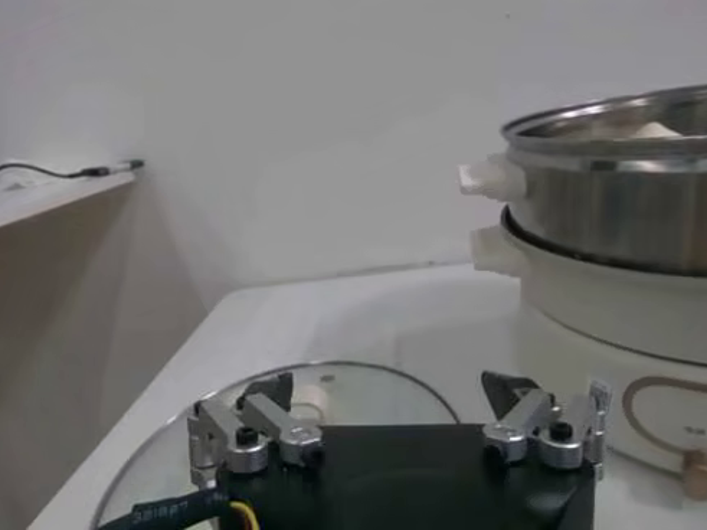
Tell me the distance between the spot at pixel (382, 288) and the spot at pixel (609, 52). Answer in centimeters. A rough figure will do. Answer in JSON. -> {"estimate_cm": 43}
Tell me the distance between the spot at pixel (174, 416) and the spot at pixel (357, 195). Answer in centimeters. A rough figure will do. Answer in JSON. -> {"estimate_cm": 39}
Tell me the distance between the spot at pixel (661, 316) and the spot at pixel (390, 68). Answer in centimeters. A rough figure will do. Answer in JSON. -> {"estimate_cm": 49}
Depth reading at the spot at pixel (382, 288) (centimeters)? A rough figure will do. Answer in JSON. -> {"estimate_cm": 67}
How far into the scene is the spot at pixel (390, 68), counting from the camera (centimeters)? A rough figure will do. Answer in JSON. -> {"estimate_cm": 63}
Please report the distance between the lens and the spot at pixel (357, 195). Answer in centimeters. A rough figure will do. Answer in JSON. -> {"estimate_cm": 70}
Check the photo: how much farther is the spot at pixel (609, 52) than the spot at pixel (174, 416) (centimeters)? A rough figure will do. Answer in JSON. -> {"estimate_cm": 13}
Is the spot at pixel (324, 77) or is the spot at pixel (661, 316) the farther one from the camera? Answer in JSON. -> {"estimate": "spot at pixel (324, 77)"}
